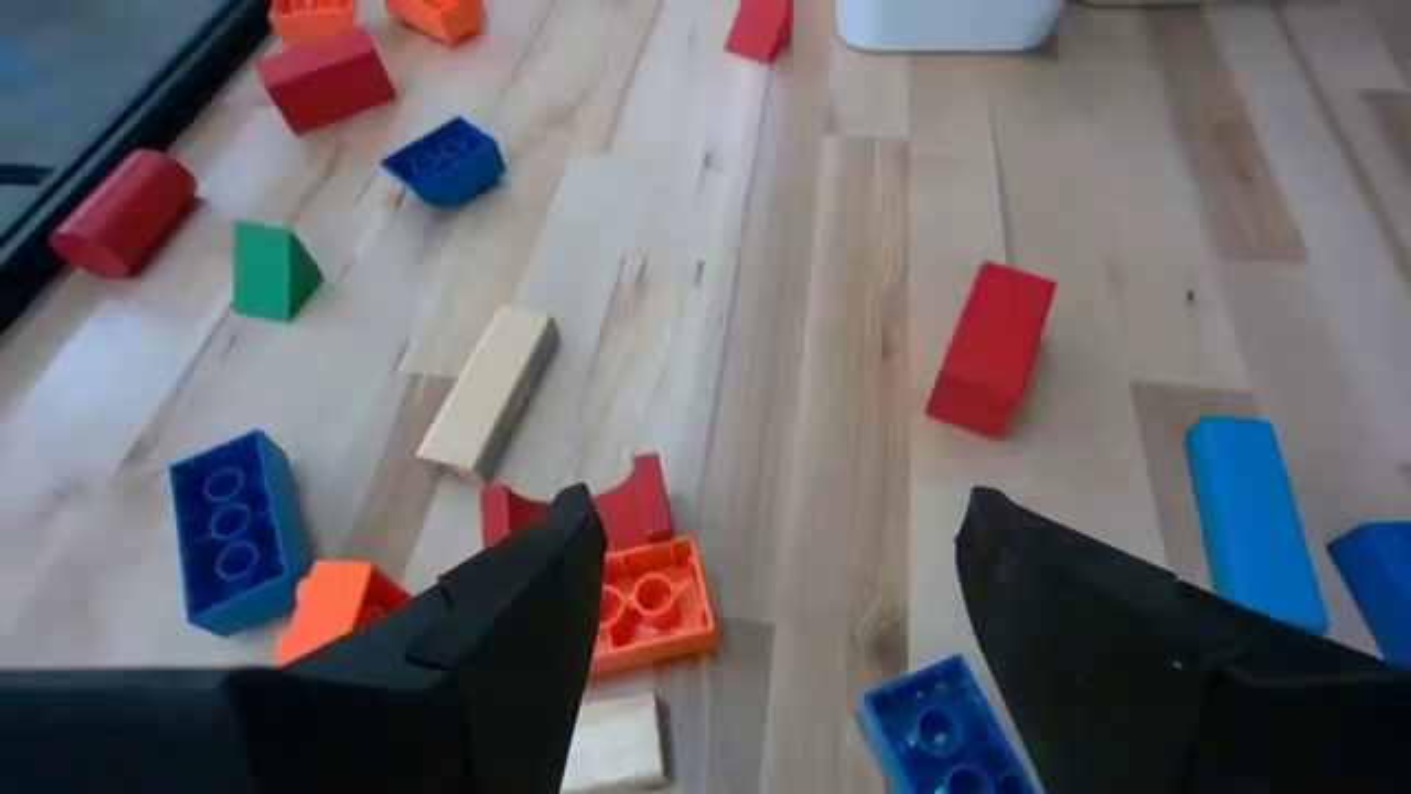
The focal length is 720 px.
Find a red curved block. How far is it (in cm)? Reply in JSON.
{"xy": [111, 234], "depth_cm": 32.1}
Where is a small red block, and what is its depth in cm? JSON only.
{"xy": [982, 382], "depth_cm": 25.1}
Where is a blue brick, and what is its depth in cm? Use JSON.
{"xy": [448, 164], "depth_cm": 34.5}
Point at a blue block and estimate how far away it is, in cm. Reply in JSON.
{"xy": [243, 539], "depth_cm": 23.8}
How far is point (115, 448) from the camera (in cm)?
28.3
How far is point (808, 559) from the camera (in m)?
0.25
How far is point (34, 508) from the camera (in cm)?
26.9
